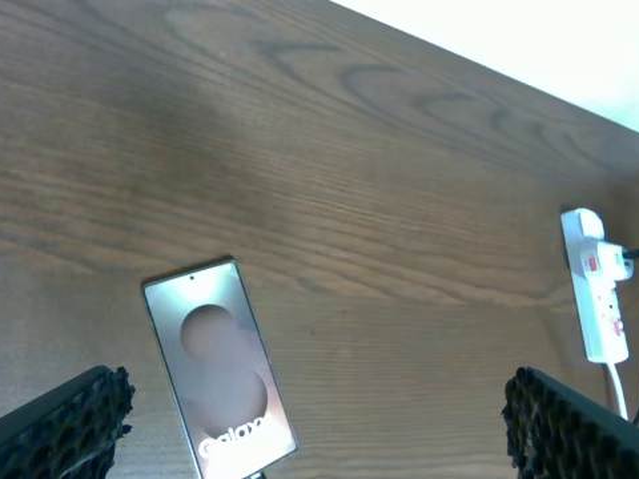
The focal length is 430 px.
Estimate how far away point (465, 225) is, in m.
0.517
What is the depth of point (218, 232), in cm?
37.4
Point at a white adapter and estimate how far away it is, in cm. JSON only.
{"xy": [601, 266], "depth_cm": 53.8}
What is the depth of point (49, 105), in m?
0.337
